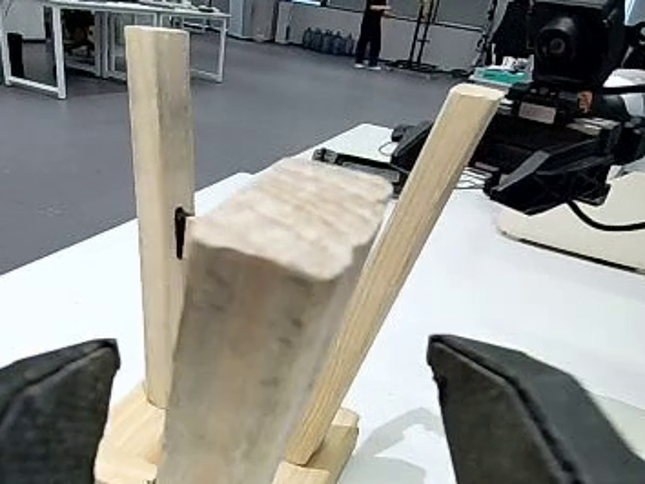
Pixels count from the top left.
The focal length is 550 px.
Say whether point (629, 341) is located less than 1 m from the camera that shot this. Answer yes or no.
Yes
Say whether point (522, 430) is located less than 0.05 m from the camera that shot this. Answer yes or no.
No
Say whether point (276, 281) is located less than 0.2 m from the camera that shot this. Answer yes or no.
Yes
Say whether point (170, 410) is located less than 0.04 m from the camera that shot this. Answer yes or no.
No
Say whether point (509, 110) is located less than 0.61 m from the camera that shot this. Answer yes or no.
Yes
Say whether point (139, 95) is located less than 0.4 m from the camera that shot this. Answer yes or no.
Yes
